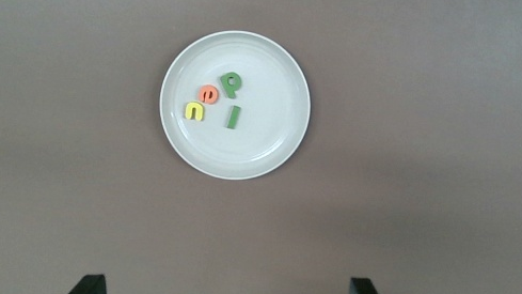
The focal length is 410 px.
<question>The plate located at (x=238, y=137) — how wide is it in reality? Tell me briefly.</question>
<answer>I'd put it at 19.7 cm.</answer>
